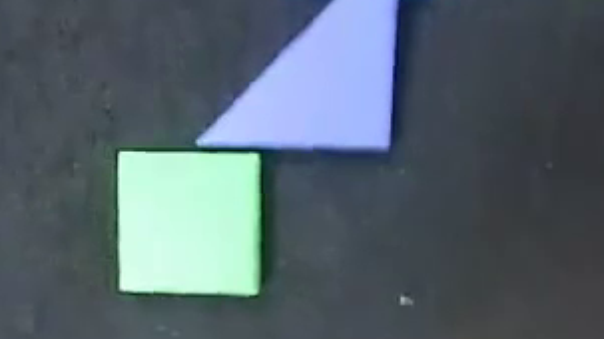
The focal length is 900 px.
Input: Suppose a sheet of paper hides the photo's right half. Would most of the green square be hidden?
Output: no
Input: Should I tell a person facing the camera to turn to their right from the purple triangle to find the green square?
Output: yes
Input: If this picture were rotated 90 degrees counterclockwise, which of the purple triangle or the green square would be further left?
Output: the purple triangle
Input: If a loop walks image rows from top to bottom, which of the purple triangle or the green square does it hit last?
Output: the green square
